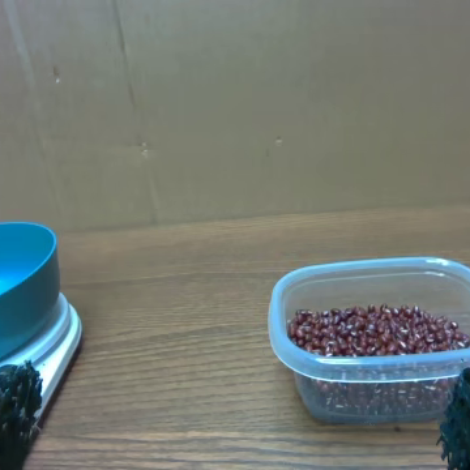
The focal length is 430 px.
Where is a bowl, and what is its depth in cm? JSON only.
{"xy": [380, 389], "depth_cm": 26.3}
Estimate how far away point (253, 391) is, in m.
0.33
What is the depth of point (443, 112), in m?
0.57
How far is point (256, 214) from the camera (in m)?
0.64
